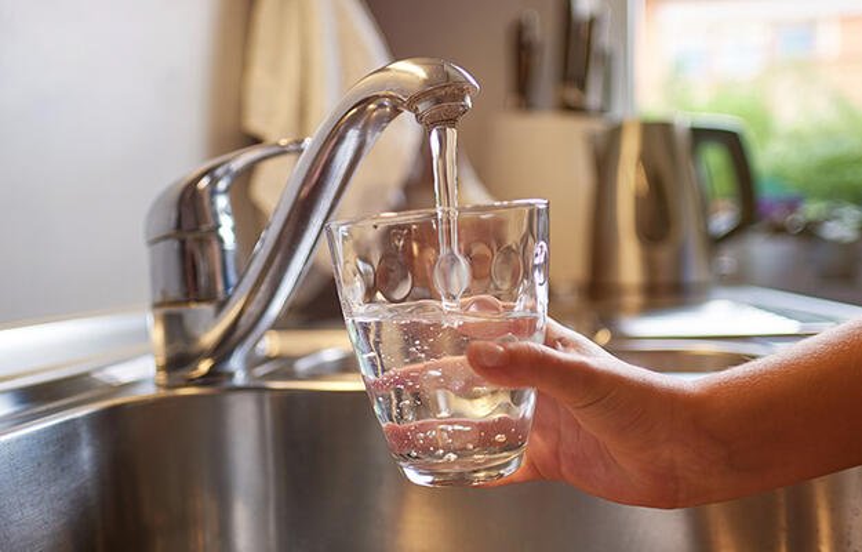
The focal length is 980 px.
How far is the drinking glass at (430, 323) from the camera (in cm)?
39.0
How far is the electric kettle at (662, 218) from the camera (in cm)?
140.2
